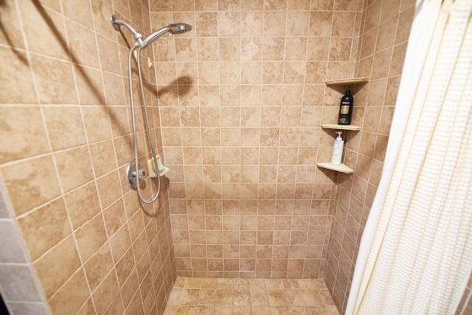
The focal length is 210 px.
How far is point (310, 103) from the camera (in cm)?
137.5
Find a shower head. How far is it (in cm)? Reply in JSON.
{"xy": [164, 30], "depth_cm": 97.7}
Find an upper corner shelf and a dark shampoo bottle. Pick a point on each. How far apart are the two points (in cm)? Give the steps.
Upper corner shelf: at (348, 81), depth ≈ 121.4 cm
Dark shampoo bottle: at (346, 108), depth ≈ 130.2 cm
Difference in the image plane ≈ 14.0 cm
Depth difference = 130.2 - 121.4 = 8.8 cm
Total distance = √(difference in the image plane² + depth difference²) = √(14.0² + 8.8²) = 16.5 cm
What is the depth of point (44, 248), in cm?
69.9
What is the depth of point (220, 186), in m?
1.51
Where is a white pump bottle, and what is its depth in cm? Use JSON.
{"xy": [337, 150], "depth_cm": 138.8}
